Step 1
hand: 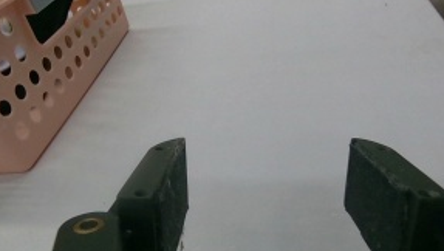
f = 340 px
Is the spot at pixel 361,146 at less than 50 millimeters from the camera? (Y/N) N
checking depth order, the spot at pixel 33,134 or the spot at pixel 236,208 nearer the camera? spot at pixel 236,208
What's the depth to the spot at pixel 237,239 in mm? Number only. 138
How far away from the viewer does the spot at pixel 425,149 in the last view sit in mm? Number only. 151
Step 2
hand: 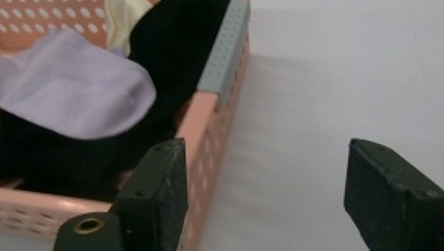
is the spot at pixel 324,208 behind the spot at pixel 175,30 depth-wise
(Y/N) N
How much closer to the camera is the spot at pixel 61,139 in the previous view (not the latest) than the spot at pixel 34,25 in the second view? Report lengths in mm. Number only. 117
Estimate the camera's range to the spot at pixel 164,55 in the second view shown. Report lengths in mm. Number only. 245
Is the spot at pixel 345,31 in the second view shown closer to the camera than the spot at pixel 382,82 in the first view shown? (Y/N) N
